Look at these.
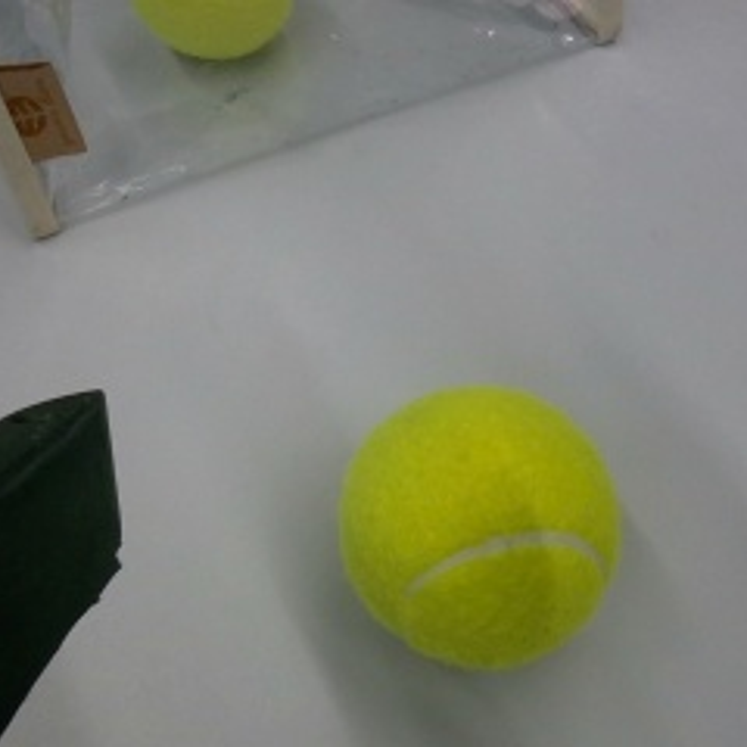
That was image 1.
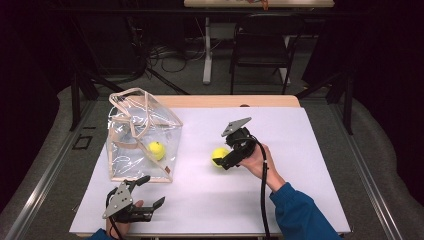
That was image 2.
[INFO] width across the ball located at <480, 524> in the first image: 63 millimetres
